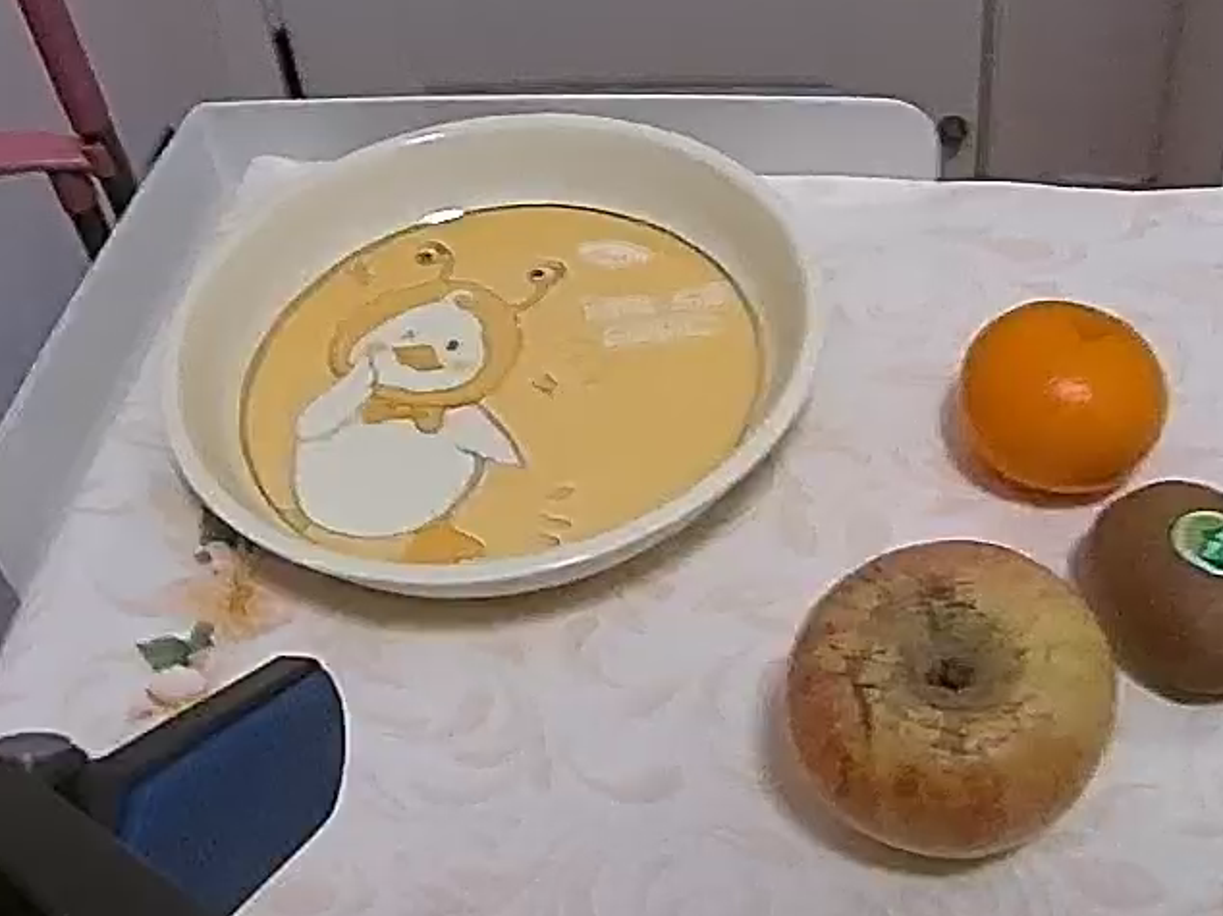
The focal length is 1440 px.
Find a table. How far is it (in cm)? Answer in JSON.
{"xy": [539, 859], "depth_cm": 31.9}
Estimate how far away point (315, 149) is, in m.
0.498
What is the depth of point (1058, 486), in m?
0.386
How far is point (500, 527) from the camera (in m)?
0.387
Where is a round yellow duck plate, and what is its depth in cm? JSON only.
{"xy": [211, 338], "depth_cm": 41.6}
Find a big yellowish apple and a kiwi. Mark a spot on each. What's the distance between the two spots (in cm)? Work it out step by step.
Big yellowish apple: at (953, 699), depth ≈ 28.9 cm
Kiwi: at (1198, 592), depth ≈ 33.3 cm
Difference across the image ≈ 6.5 cm
Depth difference = 33.3 - 28.9 = 4.4 cm
Straight-line distance = √(difference across the image² + depth difference²) = √(6.5² + 4.4²) = 7.8 cm
